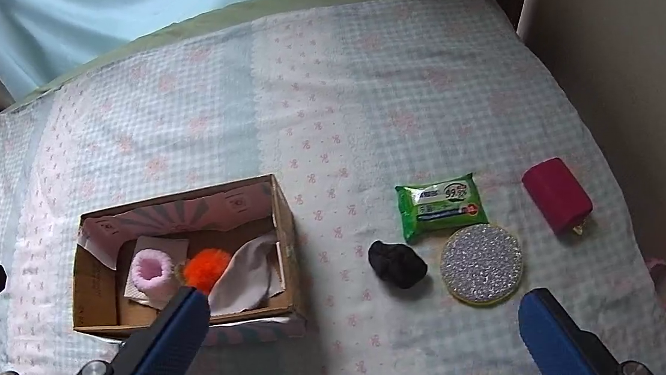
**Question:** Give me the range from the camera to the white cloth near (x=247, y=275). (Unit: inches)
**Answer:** That's 18.0 in.

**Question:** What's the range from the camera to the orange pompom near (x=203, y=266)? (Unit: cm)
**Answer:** The orange pompom near (x=203, y=266) sits about 42.9 cm away.

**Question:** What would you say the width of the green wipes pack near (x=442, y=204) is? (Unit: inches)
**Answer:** I'd estimate 2.5 in.

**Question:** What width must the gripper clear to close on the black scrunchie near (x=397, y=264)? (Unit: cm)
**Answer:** I'd estimate 5.4 cm.

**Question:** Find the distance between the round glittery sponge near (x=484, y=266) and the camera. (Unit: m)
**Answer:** I'd say 0.442 m.

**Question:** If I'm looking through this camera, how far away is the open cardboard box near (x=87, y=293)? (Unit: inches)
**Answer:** That's 15.6 in.

